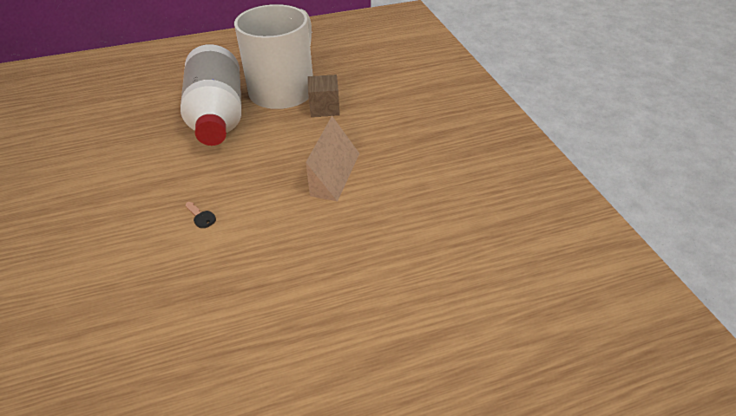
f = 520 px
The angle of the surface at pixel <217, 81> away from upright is 67 deg.
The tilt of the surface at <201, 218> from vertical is 89 deg.
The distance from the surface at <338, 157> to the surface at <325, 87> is 10.6 cm.
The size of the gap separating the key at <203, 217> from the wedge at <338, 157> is 8.9 cm.
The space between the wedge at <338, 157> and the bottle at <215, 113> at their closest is 10.0 cm.
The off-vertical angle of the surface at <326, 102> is 0 deg.
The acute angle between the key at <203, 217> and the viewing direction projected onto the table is 44 deg.
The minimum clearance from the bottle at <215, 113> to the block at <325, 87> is 7.3 cm.
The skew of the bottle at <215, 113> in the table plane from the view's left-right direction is 79 deg.
